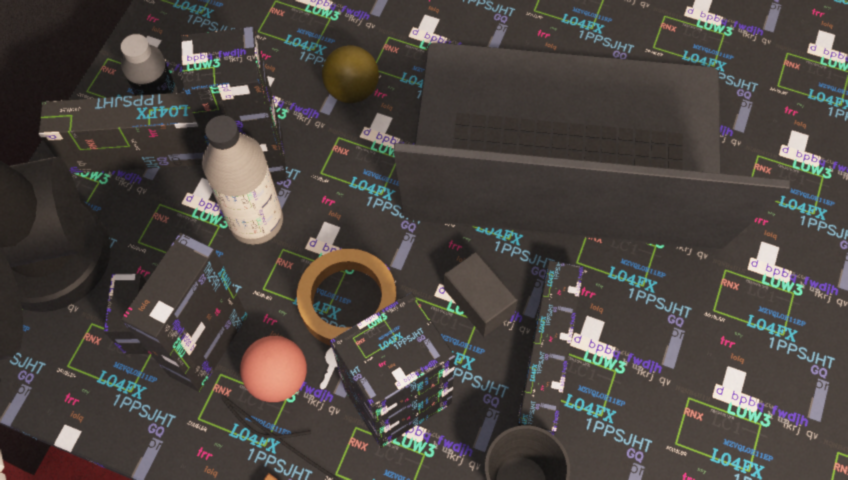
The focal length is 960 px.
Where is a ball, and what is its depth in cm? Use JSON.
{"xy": [350, 74], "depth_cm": 109.3}
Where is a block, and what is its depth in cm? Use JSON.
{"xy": [479, 294], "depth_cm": 99.5}
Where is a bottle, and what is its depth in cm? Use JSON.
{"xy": [145, 67], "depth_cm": 107.7}
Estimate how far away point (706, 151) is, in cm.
110.3
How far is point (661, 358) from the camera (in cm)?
101.3
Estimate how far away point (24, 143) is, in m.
1.378
